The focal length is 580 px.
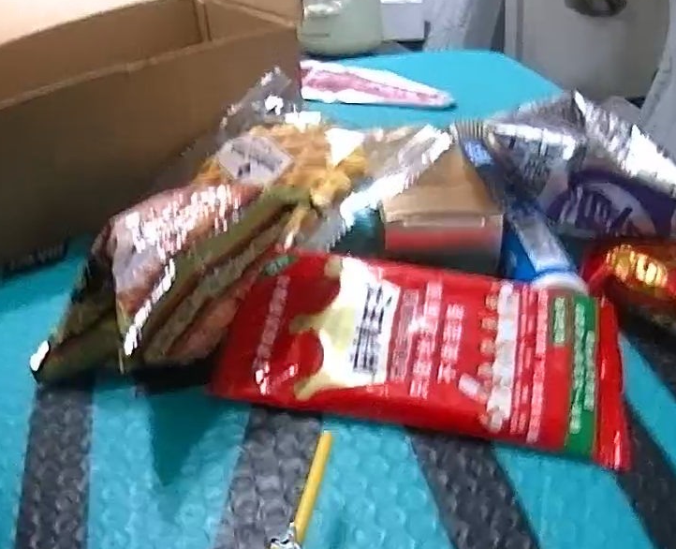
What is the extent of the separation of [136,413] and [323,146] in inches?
5.01

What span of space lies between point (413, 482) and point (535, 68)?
210.1 centimetres

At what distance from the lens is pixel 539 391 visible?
0.535 ft

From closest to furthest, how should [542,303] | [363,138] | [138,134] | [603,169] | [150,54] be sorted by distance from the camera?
1. [542,303]
2. [603,169]
3. [363,138]
4. [138,134]
5. [150,54]

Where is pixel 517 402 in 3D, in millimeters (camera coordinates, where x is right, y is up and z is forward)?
(54, -35, 162)

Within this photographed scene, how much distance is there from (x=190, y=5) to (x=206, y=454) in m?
0.415

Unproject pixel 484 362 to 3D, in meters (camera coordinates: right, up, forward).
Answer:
(0.045, -0.025, 0.170)

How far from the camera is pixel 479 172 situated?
0.750 feet

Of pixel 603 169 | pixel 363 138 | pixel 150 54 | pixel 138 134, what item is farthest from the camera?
pixel 150 54

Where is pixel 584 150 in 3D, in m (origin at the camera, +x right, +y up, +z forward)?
(0.094, 0.052, 0.205)

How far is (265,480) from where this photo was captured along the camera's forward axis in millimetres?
152

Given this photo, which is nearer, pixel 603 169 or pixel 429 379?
pixel 429 379

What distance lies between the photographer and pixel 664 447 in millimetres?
159

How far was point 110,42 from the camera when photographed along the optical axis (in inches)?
17.12

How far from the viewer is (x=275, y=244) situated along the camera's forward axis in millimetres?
175

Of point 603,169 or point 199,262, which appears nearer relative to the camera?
point 199,262

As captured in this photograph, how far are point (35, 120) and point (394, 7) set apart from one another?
0.560 metres

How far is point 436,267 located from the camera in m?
0.205

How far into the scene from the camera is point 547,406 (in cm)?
16.1

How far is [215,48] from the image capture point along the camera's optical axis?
25.7 cm

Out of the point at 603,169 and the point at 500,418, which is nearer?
the point at 500,418

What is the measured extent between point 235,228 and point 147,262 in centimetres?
2.7

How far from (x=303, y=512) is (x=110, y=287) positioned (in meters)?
0.096
